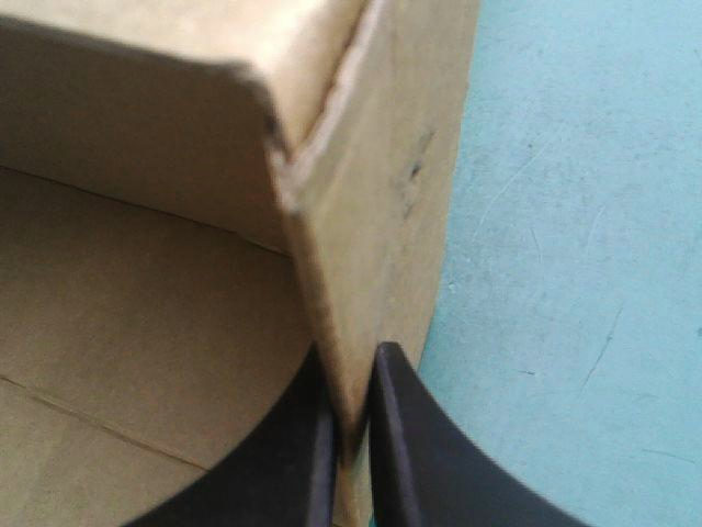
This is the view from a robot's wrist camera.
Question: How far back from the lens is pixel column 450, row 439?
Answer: 8cm

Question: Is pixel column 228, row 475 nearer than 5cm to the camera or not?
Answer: No

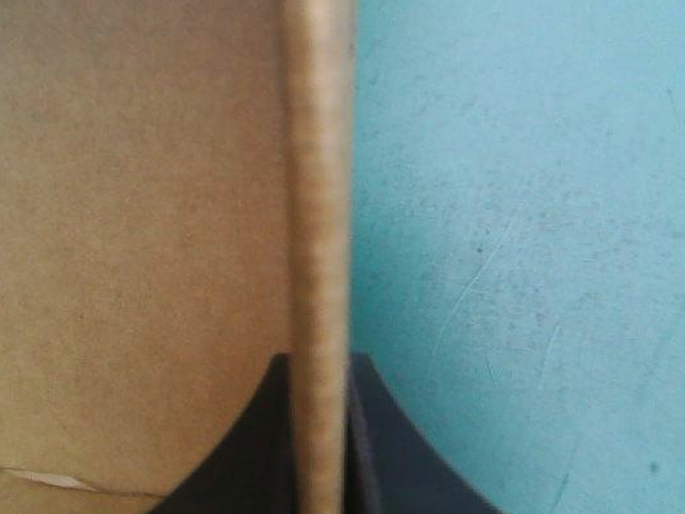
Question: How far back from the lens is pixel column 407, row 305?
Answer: 31cm

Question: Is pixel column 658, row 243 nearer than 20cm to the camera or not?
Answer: No

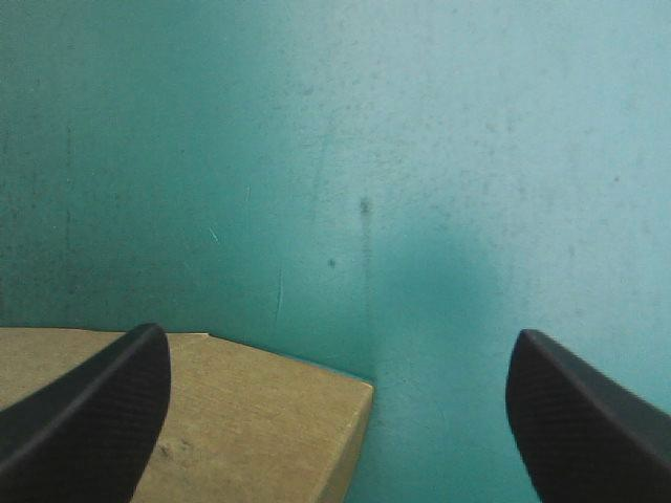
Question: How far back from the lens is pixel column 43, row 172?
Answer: 34cm

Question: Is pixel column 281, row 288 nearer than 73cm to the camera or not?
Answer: Yes

